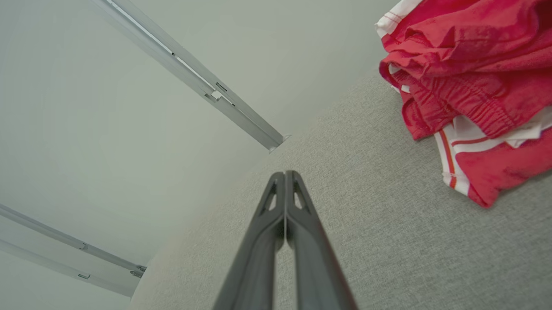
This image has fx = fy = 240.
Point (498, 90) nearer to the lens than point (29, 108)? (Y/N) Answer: Y
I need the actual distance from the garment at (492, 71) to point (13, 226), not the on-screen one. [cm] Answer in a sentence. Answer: The 3D distance between the garment at (492, 71) and point (13, 226) comes to 157.0 cm.
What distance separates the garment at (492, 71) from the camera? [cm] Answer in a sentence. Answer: The image puts the garment at (492, 71) at a depth of 13.7 cm.
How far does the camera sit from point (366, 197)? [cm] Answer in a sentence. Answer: The depth of point (366, 197) is 22.3 cm.
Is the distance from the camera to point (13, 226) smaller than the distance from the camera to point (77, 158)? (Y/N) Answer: N
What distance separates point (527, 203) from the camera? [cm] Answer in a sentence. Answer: From where the picture was taken, point (527, 203) is about 13.6 cm away.
